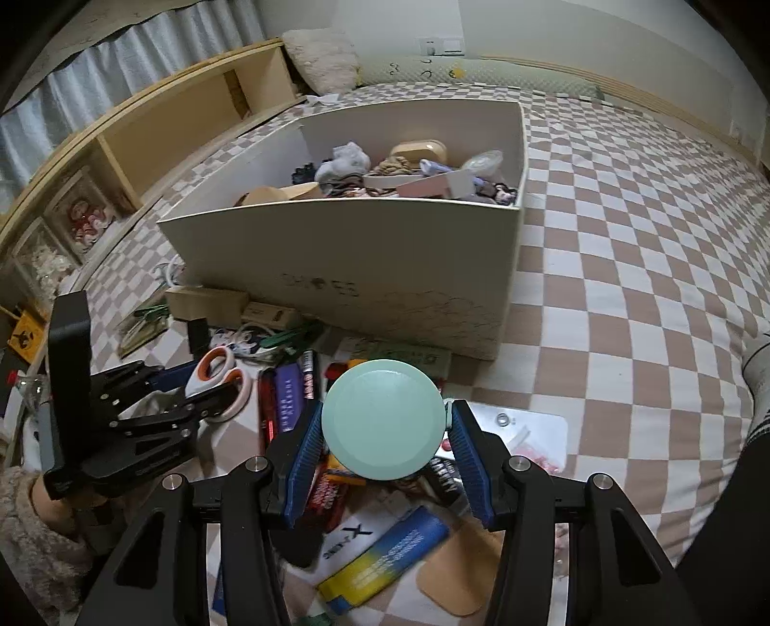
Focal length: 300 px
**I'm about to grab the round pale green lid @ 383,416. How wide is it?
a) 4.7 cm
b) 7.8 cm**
a

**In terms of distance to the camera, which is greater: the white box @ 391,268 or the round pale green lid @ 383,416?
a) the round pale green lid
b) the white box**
b

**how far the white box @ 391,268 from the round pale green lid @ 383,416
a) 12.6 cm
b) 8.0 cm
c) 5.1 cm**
b

